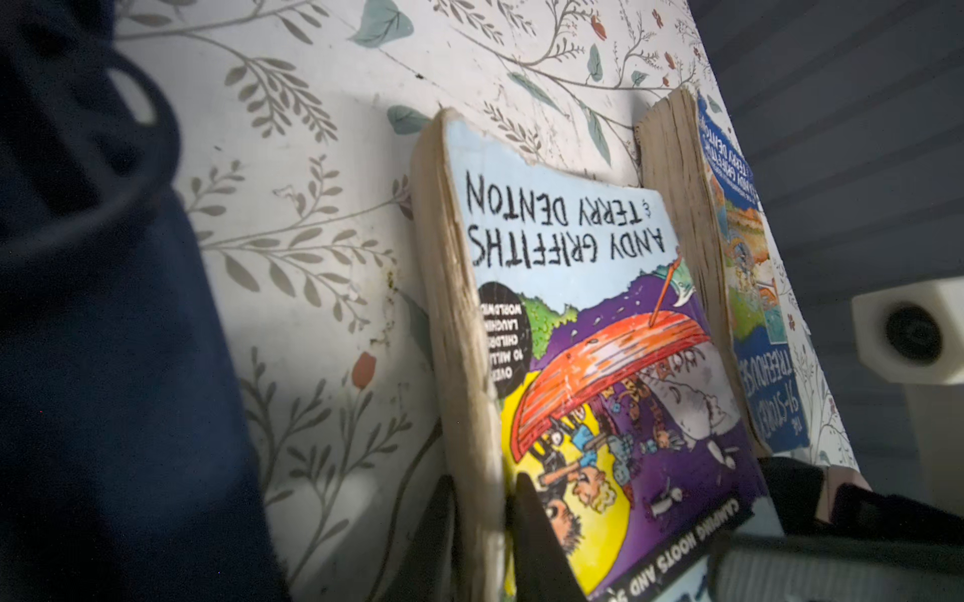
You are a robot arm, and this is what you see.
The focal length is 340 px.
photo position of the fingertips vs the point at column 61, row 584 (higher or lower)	higher
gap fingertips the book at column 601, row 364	6 centimetres
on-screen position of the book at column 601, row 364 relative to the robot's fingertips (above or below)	above
